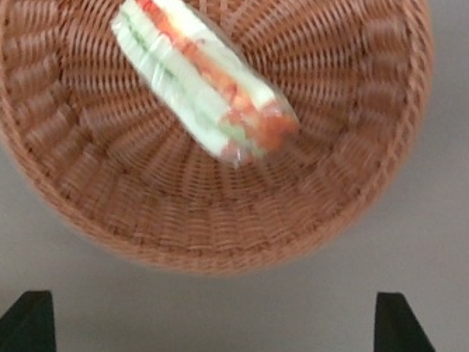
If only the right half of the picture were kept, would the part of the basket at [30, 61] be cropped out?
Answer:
Yes.
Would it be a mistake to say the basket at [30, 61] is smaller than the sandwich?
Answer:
Yes.
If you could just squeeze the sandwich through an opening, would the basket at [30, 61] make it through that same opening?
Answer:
No.
